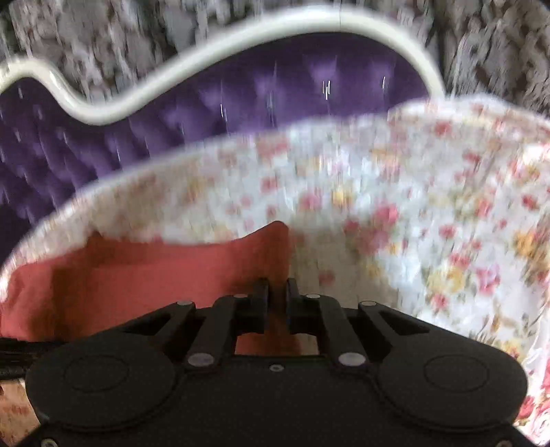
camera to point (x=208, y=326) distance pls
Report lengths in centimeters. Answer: 7.2
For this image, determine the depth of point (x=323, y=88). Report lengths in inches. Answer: 14.5
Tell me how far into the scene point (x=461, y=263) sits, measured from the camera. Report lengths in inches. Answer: 5.9
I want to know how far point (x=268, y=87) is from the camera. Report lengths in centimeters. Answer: 37.8
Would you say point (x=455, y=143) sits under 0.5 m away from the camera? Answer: yep
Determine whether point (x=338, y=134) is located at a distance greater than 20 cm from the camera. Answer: yep
